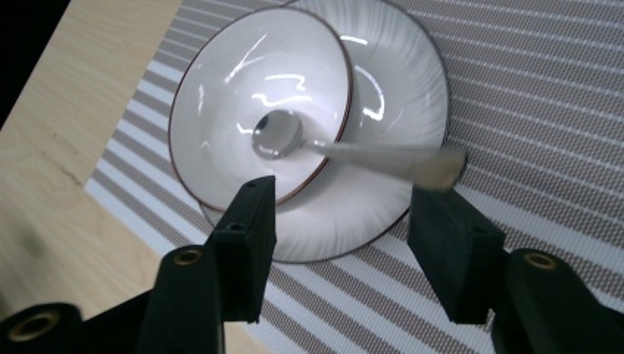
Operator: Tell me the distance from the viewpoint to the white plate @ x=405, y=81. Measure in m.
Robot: roughly 0.203 m
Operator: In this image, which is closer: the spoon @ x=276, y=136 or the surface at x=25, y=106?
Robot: the spoon @ x=276, y=136
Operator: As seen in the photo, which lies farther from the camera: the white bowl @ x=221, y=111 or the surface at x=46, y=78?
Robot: the surface at x=46, y=78
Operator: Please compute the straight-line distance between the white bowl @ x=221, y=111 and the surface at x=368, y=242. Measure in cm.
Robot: roughly 12.4 cm
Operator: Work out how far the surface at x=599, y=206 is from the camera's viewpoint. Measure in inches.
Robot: roughly 6.4 in
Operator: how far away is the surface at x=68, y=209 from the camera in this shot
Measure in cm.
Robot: roughly 33.1 cm
